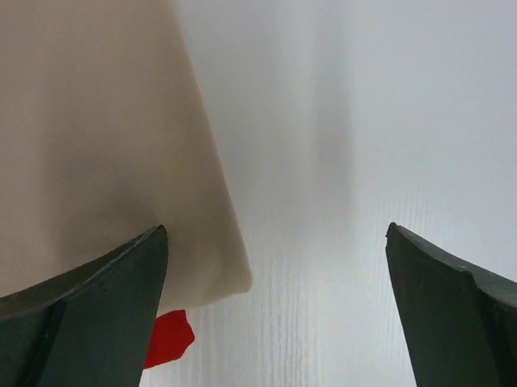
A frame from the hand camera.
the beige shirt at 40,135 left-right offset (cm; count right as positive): -11
